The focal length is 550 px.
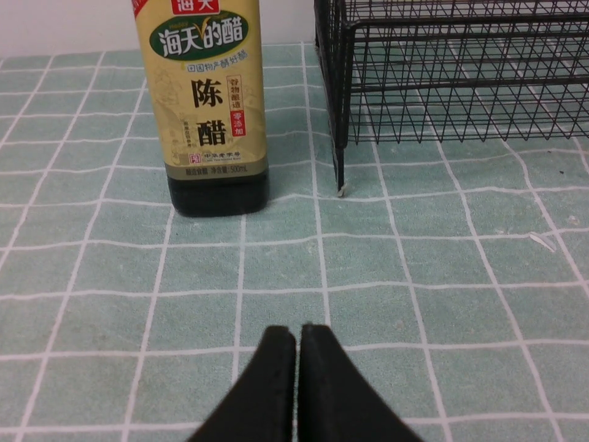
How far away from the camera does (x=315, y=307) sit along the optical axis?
1.000 feet

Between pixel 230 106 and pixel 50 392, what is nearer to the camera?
pixel 50 392

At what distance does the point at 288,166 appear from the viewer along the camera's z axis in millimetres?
411

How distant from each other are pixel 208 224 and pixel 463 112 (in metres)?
0.239

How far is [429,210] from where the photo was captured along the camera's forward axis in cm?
37.0

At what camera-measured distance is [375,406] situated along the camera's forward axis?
0.083 meters

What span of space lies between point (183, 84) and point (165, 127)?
29mm

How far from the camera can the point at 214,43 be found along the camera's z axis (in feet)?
0.937

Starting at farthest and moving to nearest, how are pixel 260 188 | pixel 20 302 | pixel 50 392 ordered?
1. pixel 260 188
2. pixel 20 302
3. pixel 50 392

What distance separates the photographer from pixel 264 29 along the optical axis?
0.578 meters

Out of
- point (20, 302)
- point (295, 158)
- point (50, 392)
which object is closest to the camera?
point (50, 392)

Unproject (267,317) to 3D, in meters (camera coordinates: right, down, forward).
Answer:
(-0.014, 0.052, 0.299)

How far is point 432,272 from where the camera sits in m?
0.326

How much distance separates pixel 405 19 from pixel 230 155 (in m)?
0.124

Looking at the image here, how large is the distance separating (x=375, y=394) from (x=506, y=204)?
0.318 metres

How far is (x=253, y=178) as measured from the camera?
0.346 meters

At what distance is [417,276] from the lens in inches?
12.73

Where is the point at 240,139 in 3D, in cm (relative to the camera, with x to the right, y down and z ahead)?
(-3.2, -4.8, 32.6)

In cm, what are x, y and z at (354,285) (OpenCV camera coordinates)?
(3.5, 3.7, 31.7)

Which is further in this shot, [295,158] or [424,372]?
[295,158]

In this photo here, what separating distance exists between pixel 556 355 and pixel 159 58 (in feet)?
0.827

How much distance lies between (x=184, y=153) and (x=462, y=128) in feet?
0.769

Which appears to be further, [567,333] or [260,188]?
[260,188]
